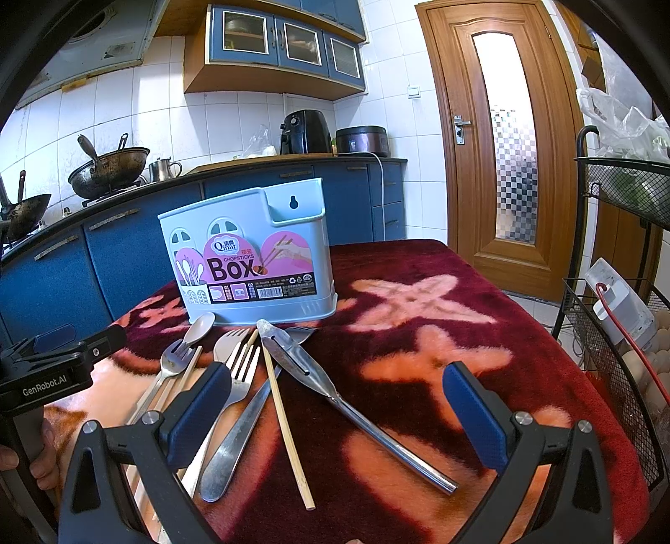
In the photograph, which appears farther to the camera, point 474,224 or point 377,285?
point 474,224

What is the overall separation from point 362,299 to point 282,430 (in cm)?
18.4

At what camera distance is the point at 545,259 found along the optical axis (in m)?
1.085

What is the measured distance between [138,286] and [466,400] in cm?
76.2

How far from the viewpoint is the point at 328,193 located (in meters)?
1.038

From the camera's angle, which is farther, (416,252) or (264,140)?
(264,140)

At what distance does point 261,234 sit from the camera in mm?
232

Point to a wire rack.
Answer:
[614, 183]

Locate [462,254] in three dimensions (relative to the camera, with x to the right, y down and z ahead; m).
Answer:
(0.784, -0.222, 1.441)

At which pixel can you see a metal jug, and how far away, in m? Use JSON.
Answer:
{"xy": [161, 170], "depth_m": 0.806}

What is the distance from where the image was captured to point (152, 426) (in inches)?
2.19

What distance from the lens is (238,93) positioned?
102.7 cm

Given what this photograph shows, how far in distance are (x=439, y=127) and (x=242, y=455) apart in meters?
1.637

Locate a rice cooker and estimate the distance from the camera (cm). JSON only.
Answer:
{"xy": [362, 142], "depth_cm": 128.5}

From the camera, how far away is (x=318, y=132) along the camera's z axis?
43.59 inches

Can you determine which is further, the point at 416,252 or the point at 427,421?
the point at 416,252

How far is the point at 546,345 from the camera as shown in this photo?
0.155 m

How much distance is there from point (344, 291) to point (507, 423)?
0.264 meters

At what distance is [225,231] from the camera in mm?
231

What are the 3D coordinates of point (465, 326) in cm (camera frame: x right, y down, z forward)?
(11.3, 3.1, 20.4)

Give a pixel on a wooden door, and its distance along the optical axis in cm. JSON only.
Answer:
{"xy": [501, 138], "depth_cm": 99.5}

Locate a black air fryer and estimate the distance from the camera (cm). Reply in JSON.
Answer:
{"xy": [304, 133], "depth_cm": 107.1}
